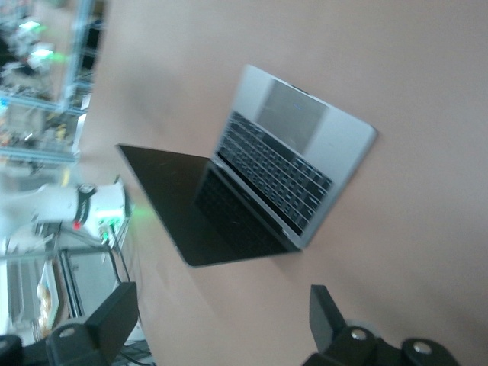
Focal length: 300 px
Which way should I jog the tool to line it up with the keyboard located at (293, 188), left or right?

Right.

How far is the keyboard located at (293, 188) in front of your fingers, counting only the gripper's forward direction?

12.5 in.

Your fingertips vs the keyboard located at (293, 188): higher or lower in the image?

Lower.

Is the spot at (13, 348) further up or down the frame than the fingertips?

Down.

